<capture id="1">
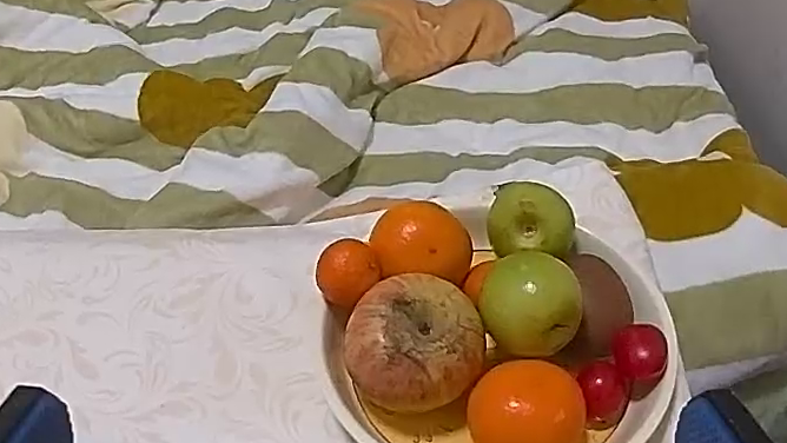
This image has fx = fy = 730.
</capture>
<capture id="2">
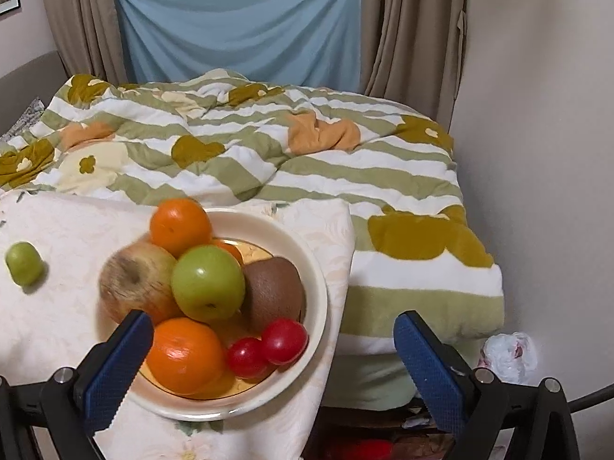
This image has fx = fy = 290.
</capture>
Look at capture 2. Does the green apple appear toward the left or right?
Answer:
Left
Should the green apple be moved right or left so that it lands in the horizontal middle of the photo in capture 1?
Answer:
Left
